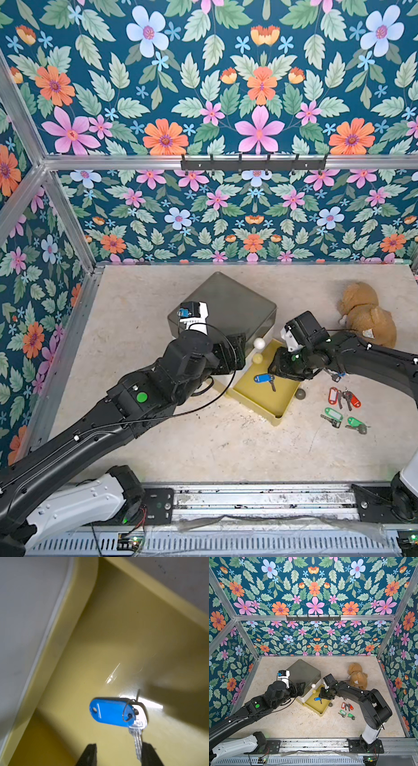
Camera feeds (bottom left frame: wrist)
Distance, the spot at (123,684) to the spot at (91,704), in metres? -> Somewhere around 0.038 m.
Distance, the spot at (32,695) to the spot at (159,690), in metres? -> Somewhere around 0.088 m.
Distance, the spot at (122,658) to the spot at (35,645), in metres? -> Somewhere around 0.081 m.
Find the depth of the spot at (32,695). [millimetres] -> 80 mm from the camera.
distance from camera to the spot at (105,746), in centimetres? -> I'd say 15.8 cm.
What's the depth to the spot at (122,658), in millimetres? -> 127 mm from the camera.
